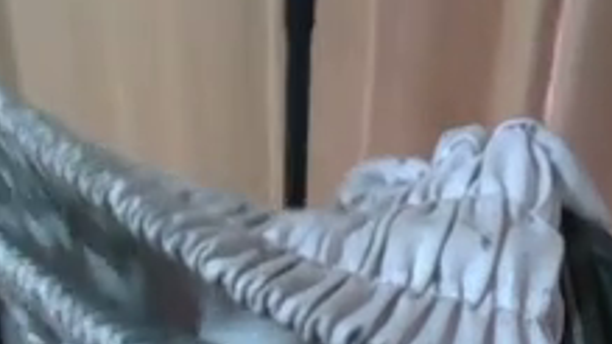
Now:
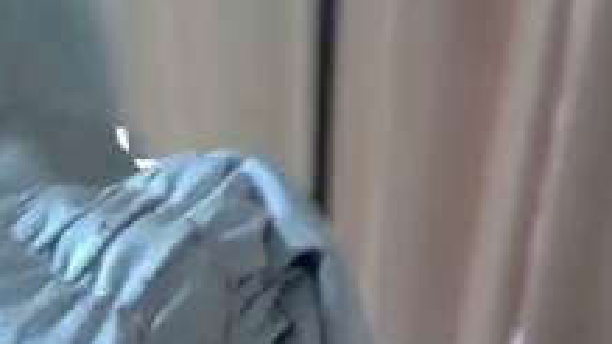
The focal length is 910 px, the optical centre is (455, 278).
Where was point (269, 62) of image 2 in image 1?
[242, 183]
